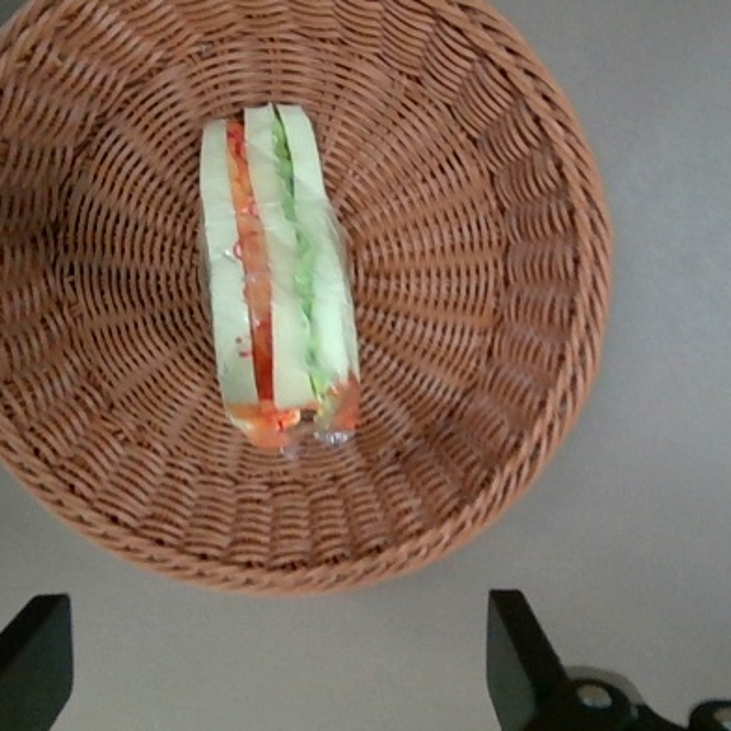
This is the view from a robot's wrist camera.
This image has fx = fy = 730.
- If the hand sits mid-frame, which side of it, right or left, has less room to spare because of the basket seen at (526, 103)?
- right
- With only a small cloth at hand, which would be easier to cover completely, the basket seen at (526, 103) or the sandwich?
- the sandwich
- If the basket seen at (526, 103) and the sandwich were moved into a crowded drawer, which would need the larger clear patch, the basket seen at (526, 103) or the sandwich?
- the basket
